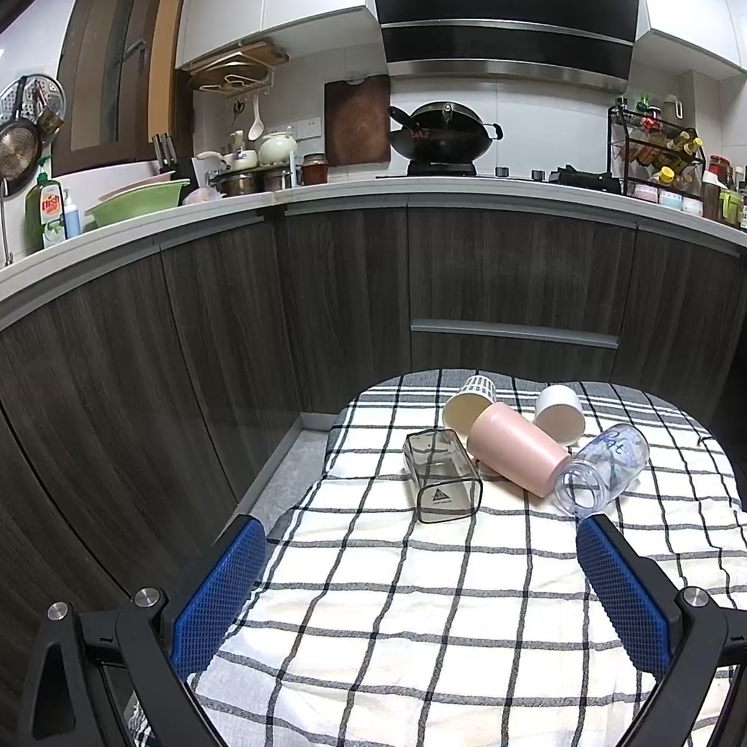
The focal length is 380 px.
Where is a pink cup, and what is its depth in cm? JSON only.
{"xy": [518, 449], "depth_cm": 39.9}
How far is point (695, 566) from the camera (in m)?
0.298
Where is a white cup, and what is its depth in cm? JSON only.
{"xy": [561, 412], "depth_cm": 45.6}
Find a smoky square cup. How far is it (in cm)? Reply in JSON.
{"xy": [441, 483], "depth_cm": 35.3}
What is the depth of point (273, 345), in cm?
102.7
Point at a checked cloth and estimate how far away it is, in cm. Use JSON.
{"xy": [426, 608], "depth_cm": 29.4}
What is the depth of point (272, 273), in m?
0.958
